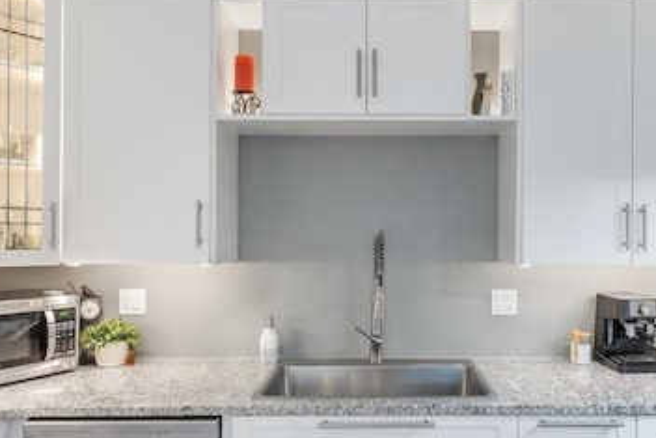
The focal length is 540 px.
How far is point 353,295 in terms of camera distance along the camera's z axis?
2342 mm

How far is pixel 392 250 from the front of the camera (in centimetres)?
233

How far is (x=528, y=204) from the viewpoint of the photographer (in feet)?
6.41

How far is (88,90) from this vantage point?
6.98ft

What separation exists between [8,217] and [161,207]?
1.69 feet

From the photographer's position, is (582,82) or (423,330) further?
(423,330)

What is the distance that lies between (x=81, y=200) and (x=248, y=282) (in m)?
0.72

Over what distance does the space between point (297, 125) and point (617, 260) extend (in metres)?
1.34

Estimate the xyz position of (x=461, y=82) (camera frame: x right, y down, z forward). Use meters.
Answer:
(0.51, -0.51, 1.98)

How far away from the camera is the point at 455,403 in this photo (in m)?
1.65

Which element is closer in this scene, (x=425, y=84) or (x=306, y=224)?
(x=425, y=84)

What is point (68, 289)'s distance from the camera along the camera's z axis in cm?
243

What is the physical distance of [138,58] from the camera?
212 centimetres

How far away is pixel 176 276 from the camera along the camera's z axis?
2408 mm

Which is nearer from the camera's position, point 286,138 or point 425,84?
point 425,84

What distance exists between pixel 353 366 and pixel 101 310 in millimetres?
1114

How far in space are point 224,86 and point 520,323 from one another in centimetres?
159

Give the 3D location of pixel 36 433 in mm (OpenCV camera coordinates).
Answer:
(-883, 662, 1733)

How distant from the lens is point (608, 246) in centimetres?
192

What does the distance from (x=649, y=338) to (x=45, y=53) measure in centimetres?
256

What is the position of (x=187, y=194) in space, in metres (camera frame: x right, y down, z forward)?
(-0.51, -0.09, 2.07)
